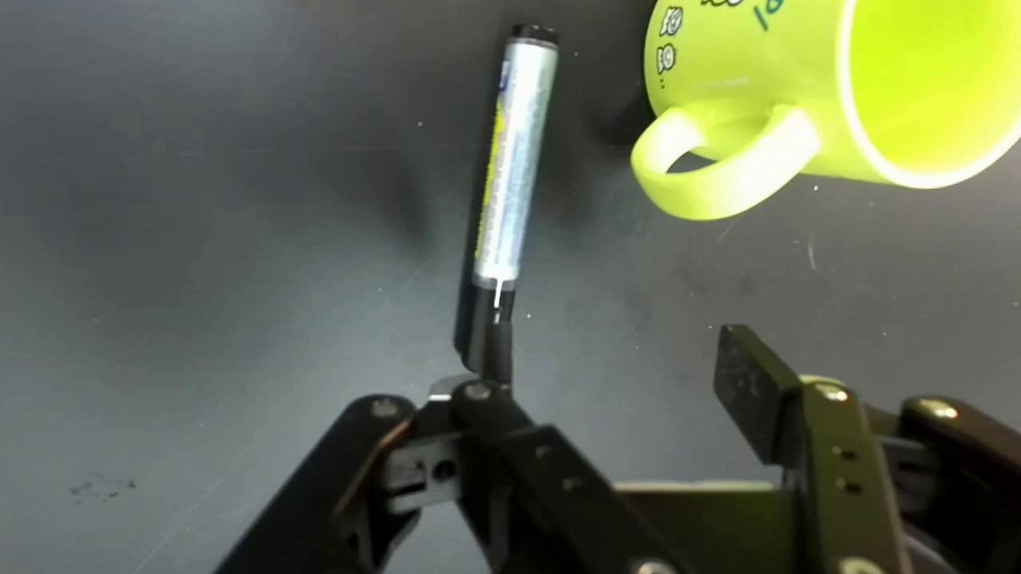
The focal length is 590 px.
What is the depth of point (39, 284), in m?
0.18
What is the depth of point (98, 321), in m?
0.19
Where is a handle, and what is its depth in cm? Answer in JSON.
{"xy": [711, 192], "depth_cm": 17.1}
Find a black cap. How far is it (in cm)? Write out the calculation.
Location: (526, 30)
Opposite edges: (513, 29), (558, 36)
Size in the image = √((558 − 513)² + (36 − 29)²) = 46 px
True size ≈ 1.7 cm
Depth = focal length × true size ÷ size in the image = 590 × 1.7 ÷ 46 = 21.8 cm
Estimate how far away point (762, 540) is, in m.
0.09
